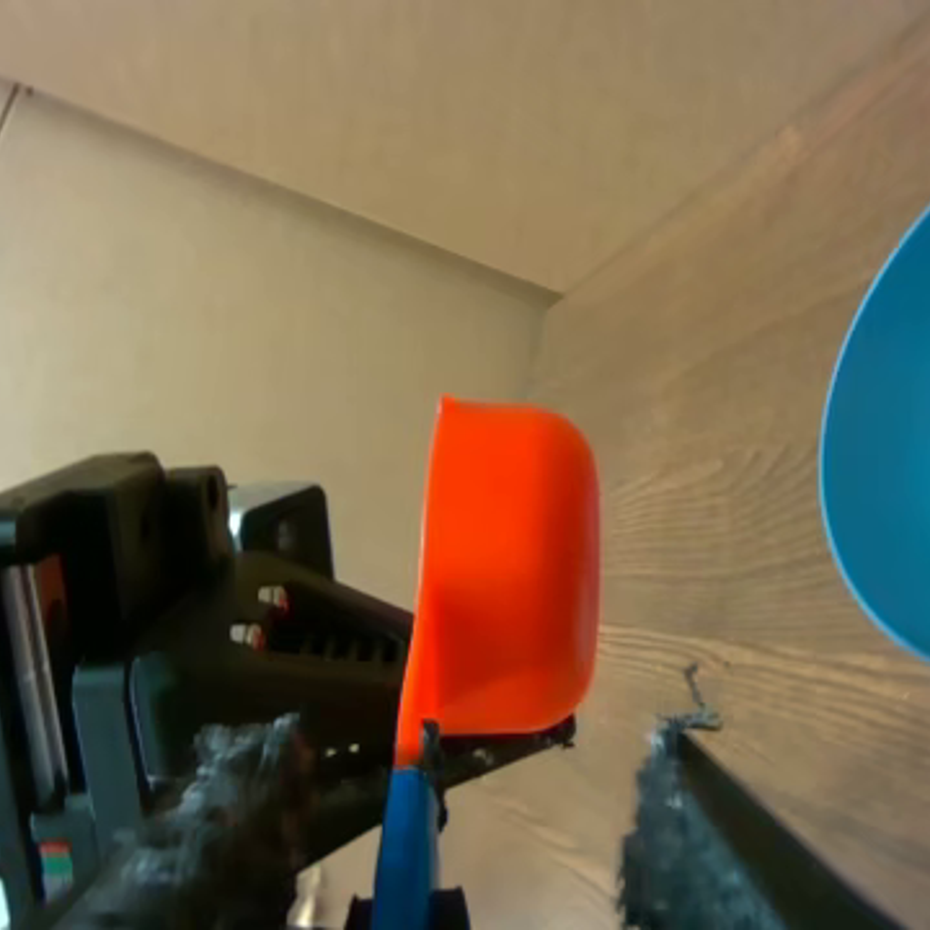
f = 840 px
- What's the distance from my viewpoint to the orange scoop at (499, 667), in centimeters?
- approx. 13 centimeters
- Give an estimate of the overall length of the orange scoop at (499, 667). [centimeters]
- approx. 5 centimeters
